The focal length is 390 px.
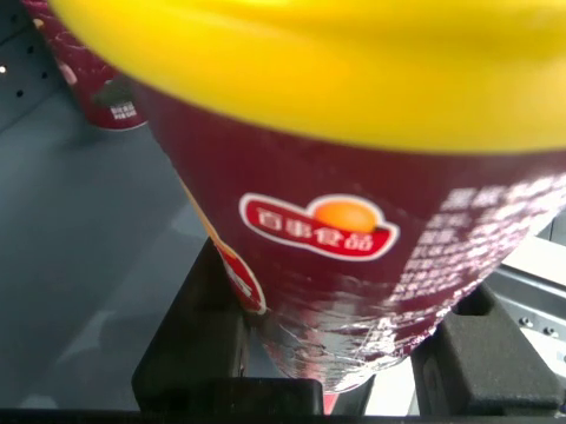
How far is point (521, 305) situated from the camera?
1.353 feet

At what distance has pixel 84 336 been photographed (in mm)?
224

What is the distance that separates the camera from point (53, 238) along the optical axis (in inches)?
9.92

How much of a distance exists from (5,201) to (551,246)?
20.25 inches

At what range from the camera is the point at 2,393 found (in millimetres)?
207

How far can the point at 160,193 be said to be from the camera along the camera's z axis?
0.922ft

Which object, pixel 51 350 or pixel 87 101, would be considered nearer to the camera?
pixel 51 350

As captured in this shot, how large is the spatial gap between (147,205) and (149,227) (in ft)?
0.061

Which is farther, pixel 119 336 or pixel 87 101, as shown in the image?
pixel 87 101

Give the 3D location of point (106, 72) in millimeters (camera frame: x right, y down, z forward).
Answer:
(-117, -93, 259)

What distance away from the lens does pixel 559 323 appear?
1.309 ft

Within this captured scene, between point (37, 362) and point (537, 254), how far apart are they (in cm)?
46.7

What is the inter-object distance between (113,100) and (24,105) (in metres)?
0.072

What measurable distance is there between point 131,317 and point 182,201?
0.087m

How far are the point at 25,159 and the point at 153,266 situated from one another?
0.126m

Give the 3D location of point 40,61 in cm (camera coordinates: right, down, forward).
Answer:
(-17.9, -11.1, 28.8)

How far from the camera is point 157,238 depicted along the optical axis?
0.260 m

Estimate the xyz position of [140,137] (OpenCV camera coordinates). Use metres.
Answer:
(-0.110, -0.058, 0.302)

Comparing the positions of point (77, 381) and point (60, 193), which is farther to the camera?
point (60, 193)

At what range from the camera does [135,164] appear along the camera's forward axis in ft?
0.950

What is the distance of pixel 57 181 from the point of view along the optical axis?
0.891ft
